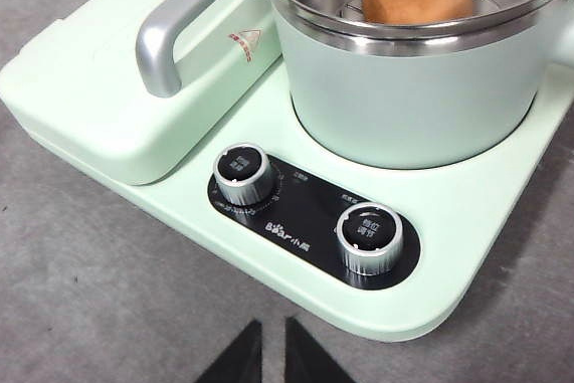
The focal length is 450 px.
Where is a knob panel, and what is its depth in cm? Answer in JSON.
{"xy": [314, 217], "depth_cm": 25.6}
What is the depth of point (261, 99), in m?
0.316
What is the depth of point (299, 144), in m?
0.290
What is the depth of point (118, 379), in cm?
28.7
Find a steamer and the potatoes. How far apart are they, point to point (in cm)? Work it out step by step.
Steamer: pixel (424, 97), depth ≈ 21.7 cm
Potatoes: pixel (414, 1), depth ≈ 22.0 cm
Difference across the image ≈ 4.7 cm
Depth difference = 22.0 - 21.7 = 0.3 cm
Distance = √(difference across the image² + depth difference²) = √(4.7² + 0.3²) = 4.7 cm
